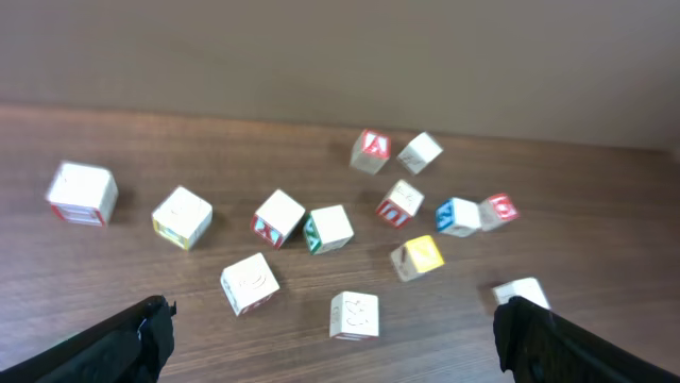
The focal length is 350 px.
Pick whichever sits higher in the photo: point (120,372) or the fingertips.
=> the fingertips
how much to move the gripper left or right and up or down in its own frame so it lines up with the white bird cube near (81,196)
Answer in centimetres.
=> left by 17.5 centimetres, then down by 3.2 centimetres
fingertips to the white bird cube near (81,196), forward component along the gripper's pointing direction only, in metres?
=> 0.135 metres
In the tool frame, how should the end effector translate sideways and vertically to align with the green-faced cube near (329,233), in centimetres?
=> left by 0.8 centimetres, then down by 8.3 centimetres
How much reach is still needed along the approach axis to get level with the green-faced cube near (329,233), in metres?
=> 0.168 metres
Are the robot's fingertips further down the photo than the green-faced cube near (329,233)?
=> yes
